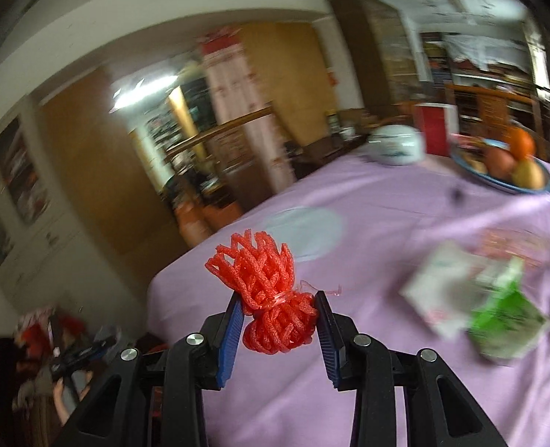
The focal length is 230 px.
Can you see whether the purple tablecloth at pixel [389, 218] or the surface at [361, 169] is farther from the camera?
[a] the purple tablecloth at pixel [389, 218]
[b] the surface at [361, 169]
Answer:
b
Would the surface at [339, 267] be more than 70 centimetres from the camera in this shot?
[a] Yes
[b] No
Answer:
b
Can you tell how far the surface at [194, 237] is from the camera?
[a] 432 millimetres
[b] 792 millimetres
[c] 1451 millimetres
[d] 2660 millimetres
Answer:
d
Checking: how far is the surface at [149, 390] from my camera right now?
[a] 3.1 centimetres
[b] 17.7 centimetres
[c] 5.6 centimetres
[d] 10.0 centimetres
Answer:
c
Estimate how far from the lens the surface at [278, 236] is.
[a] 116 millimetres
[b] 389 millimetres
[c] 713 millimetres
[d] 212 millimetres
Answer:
b
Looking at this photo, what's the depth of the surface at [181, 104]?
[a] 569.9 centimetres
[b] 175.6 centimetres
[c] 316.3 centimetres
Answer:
c
